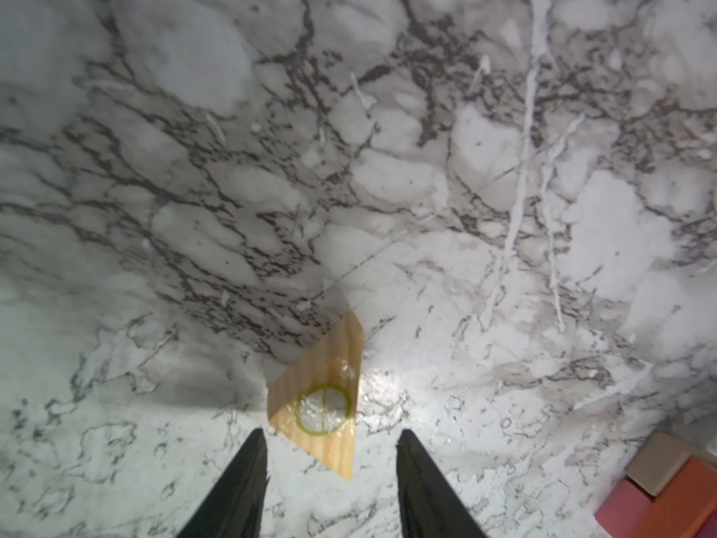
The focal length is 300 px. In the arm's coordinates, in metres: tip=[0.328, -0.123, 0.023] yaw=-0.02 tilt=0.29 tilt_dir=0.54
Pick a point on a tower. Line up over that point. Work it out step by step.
Tower: at (682, 493)
Going straight down, the gripper lands at: (323, 434)
Error right in the image ~ 0.186 m
Error up in the image ~ -0.070 m
Image right, in the arm's axes = (cos(yaw), sin(yaw)) = (cos(-0.02), sin(-0.02)) = (1.000, -0.020)
Image up, in the arm's axes = (-sin(yaw), cos(yaw)) = (0.020, 1.000)
Move = error right * image right + error up * image up = 0.186 * (1.000, -0.020) + (-0.070) * (0.020, 1.000) = (0.185, -0.074) m
Goal = tip + move = (0.328, -0.123) + (0.185, -0.074) = (0.513, -0.197) m
Length of the move = sqrt(0.185**2 + (-0.074)**2) = 0.199 m
Lined up before the move (within 0.02 m)? 0.199 >= 0.02, so no
